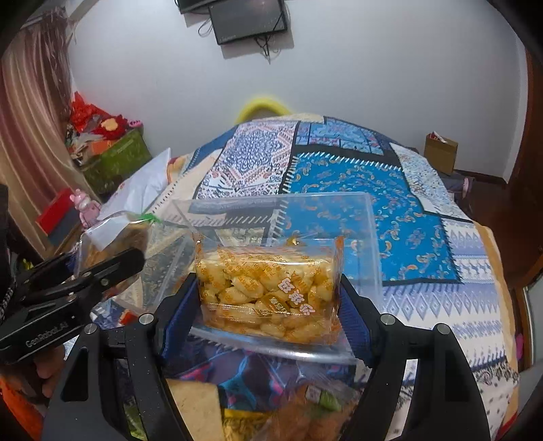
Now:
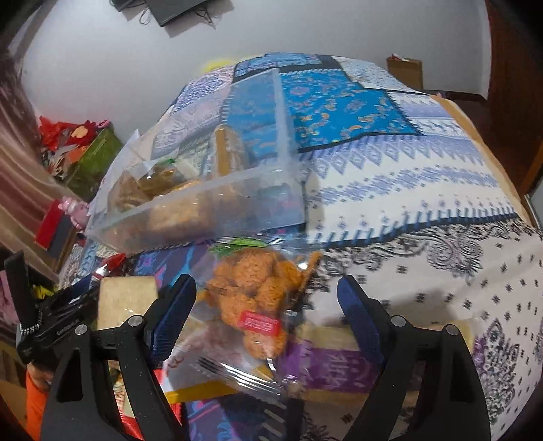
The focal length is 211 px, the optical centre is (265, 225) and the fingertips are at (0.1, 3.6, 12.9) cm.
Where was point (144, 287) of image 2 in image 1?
[207, 394]
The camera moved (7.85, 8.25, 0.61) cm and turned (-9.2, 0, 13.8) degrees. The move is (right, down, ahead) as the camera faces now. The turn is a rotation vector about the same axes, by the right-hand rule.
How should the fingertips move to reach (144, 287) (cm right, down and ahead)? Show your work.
In image 1: (207, 394)
Lens distortion: too large to triangulate
Depth: about 14.7 cm
Right of the camera: about -10.0 cm
Down from the camera: about 5.1 cm
From the fingertips = (right, down, depth) - fingertips = (-10.0, 5.1, 14.7) - (0.1, 3.6, 12.9) = (-10.1, 1.5, 1.8) cm
Between the fingers? no
